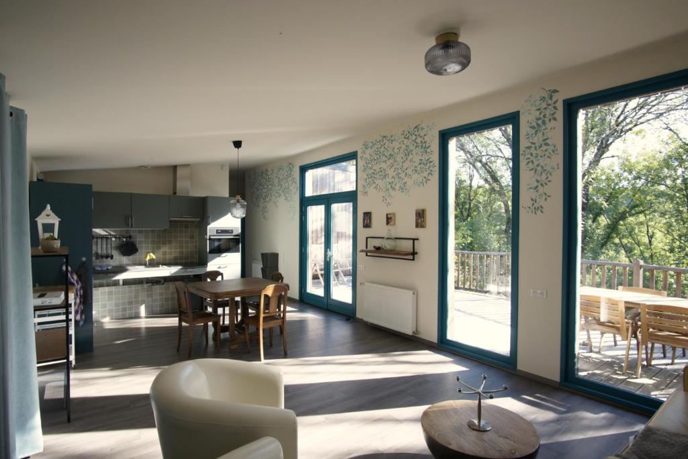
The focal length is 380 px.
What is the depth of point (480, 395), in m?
2.072
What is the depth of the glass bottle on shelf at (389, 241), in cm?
517.6
